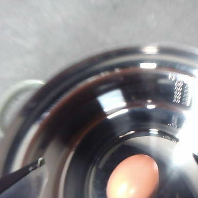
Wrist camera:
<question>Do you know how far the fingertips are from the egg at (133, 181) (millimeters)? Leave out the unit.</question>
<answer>80</answer>
